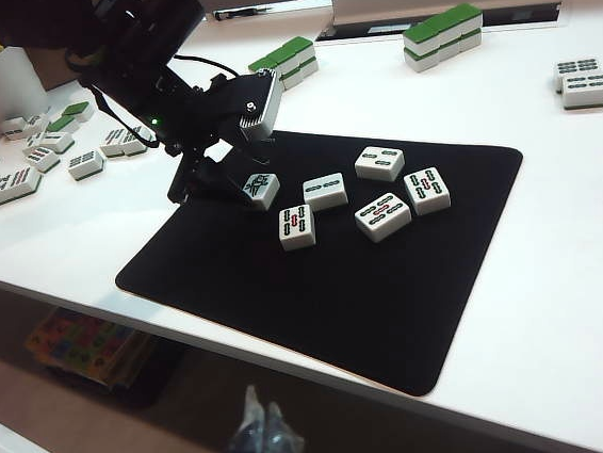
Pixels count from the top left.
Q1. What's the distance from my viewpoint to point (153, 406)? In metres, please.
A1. 1.269 m

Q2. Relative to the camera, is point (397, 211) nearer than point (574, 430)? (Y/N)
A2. N

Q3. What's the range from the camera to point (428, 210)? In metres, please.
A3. 0.462 m

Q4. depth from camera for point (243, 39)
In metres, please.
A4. 0.936 m

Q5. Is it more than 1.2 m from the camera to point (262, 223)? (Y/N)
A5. N

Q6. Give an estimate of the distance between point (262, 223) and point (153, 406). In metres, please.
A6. 0.939 m

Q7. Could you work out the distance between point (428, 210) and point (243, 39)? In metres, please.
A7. 0.629 m

